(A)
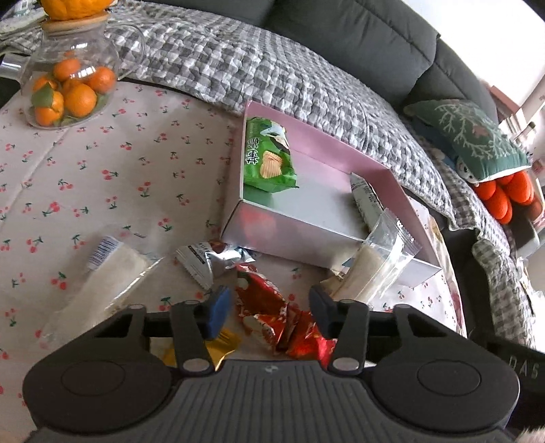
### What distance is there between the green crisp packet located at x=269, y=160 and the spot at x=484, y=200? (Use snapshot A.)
roughly 868 mm

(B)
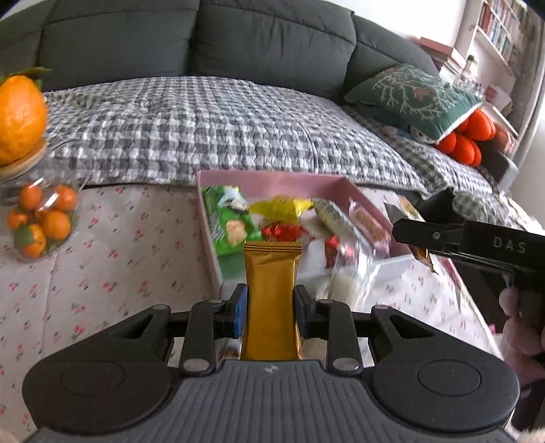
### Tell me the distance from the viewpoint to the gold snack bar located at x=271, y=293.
About 137 mm from the camera.

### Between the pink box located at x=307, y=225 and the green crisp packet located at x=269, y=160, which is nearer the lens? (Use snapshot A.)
It's the pink box.

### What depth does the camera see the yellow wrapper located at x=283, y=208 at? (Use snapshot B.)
About 305 mm.

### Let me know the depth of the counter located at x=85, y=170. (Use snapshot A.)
The depth is 189 mm.

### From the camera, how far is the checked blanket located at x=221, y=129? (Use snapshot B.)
The depth is 389 mm.

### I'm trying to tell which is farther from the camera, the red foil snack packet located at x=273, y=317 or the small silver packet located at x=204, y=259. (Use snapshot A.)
Looks like the small silver packet.

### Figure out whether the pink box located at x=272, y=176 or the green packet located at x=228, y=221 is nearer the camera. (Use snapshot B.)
Looks like the green packet.

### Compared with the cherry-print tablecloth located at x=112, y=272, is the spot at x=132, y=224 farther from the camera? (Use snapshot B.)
Yes.

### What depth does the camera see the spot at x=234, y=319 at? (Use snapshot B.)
Its depth is about 98 mm.

